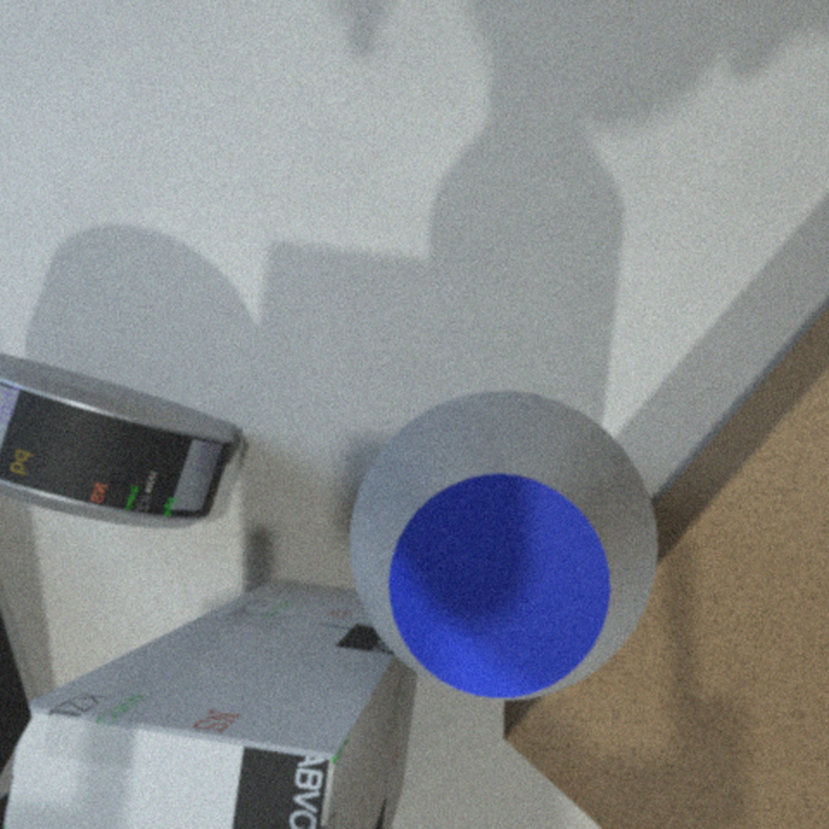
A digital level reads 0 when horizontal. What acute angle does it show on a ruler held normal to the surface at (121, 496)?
approximately 48 deg
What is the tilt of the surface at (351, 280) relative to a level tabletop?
approximately 0 deg
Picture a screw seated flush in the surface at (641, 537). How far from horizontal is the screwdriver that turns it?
approximately 26 deg
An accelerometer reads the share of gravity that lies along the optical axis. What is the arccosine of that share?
approximately 7 deg
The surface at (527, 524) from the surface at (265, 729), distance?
approximately 7 centimeters
